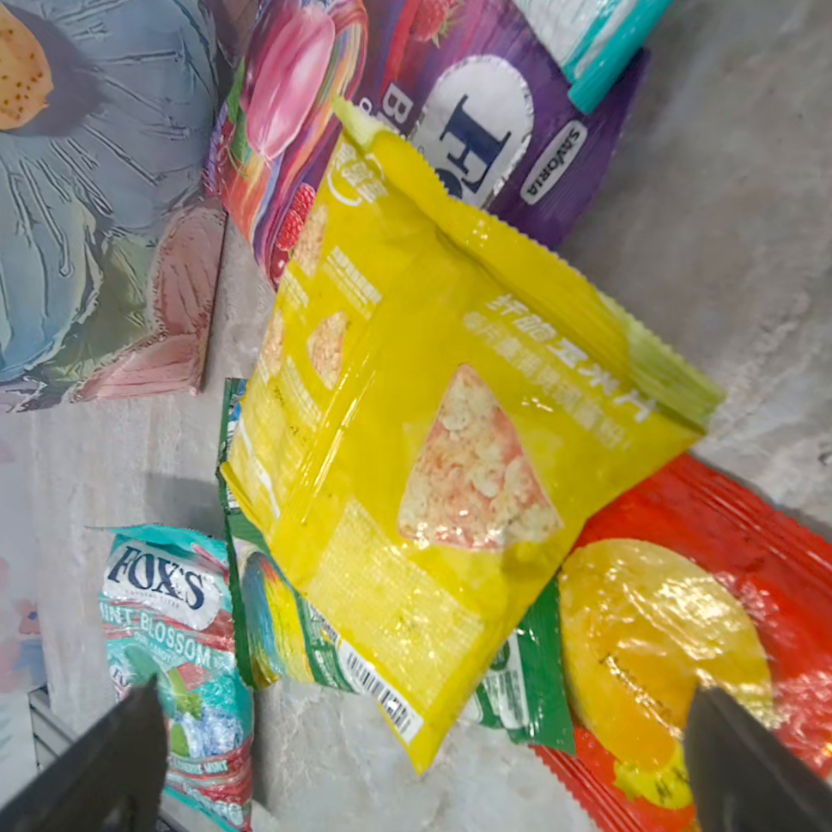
When the teal packet near (166, 593) is pulled away from the glossy yellow packet near (464, 400), which side of the teal packet near (166, 593) goes first, right or left? Left.
Which side of the teal packet near (166, 593) do I nudge, right or left, so it ends up closer to the middle of the image? Left.
Zoomed in at the bottom of this image and scrolling up, which of the glossy yellow packet near (464, 400) or the purple snack packet near (389, 24) comes into view first? The glossy yellow packet.
Which would a lidar pulse from the camera bounce back from sooner: the glossy yellow packet near (464, 400) or the teal packet near (166, 593)? The glossy yellow packet.
